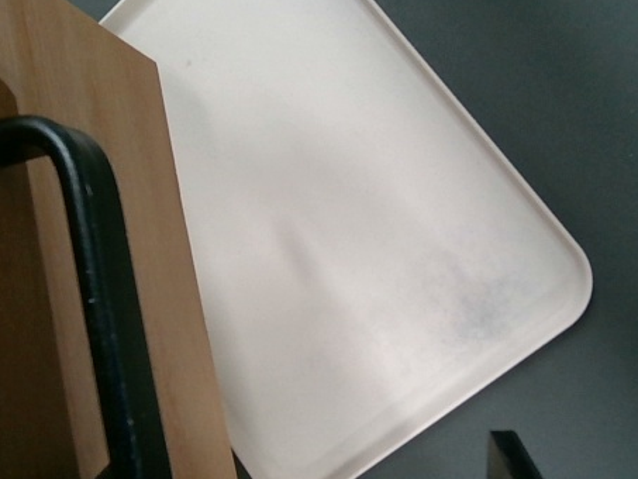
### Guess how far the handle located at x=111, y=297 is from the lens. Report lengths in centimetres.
Roughly 12.4 centimetres.

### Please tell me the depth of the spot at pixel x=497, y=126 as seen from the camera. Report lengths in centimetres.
The camera is 34.7 centimetres from the spot at pixel x=497, y=126.

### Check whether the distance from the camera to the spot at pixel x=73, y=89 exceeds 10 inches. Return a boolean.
False

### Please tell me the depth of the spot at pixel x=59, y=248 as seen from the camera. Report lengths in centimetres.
Its depth is about 16.4 centimetres.

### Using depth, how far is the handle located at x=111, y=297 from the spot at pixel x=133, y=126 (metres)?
I get 0.117 metres.

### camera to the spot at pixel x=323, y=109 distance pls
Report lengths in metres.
0.381 metres.

